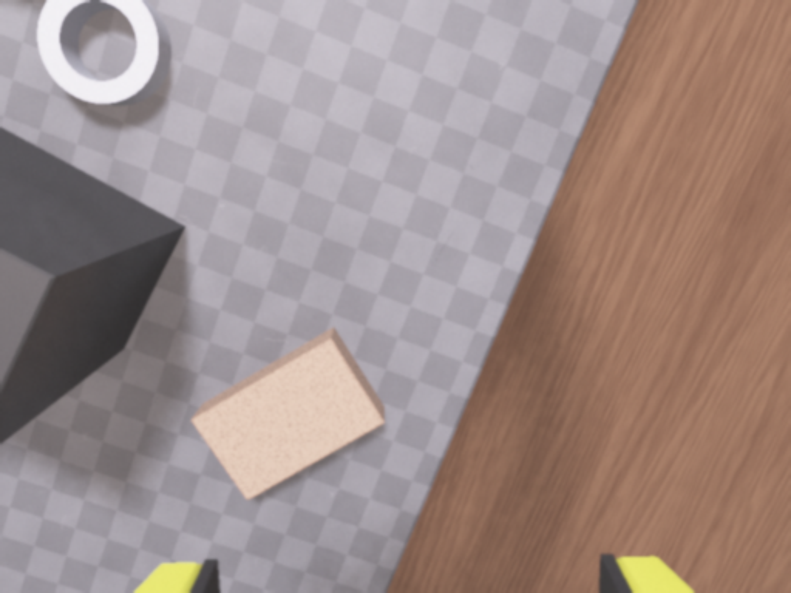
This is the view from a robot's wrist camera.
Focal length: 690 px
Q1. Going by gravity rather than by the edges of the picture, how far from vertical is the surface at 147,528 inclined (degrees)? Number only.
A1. 90

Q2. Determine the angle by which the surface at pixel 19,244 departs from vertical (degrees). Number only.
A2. 0

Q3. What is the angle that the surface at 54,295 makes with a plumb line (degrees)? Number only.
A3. 1

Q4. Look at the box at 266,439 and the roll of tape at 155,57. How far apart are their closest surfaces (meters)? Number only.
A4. 0.132

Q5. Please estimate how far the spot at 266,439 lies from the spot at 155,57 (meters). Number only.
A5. 0.173

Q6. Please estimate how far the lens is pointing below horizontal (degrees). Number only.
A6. 78

